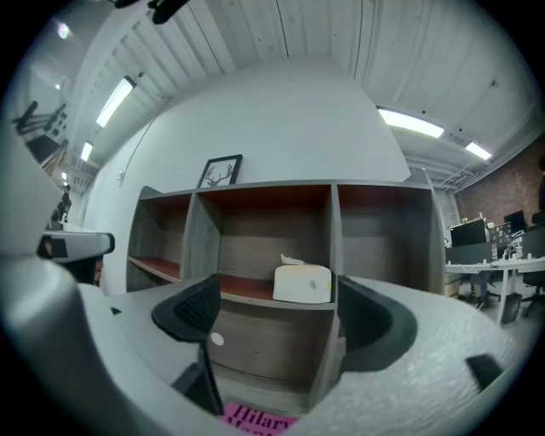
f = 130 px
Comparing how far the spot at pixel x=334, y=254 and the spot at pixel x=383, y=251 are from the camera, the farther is the spot at pixel x=383, y=251.
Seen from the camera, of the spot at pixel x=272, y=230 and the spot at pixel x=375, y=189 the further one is the spot at pixel x=272, y=230.
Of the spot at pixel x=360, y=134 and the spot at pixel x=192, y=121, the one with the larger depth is the spot at pixel x=192, y=121.
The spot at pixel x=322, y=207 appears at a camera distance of 31.5 cm.
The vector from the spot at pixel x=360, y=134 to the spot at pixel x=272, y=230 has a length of 48.2 cm.
